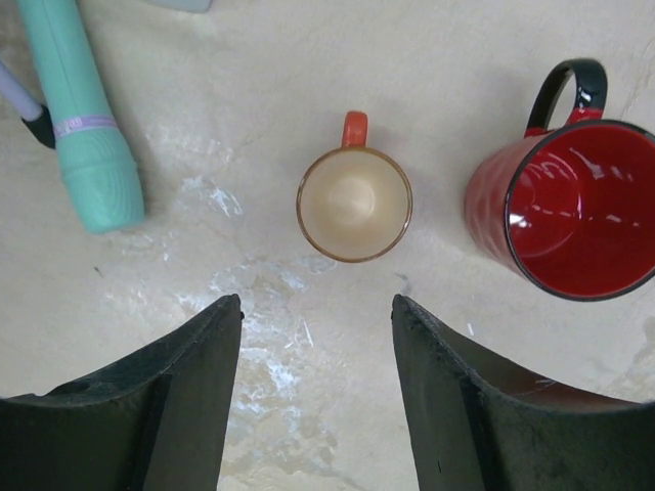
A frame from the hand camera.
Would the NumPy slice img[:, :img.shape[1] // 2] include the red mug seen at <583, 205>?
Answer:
no
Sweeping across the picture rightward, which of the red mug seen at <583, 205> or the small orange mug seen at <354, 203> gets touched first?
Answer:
the small orange mug
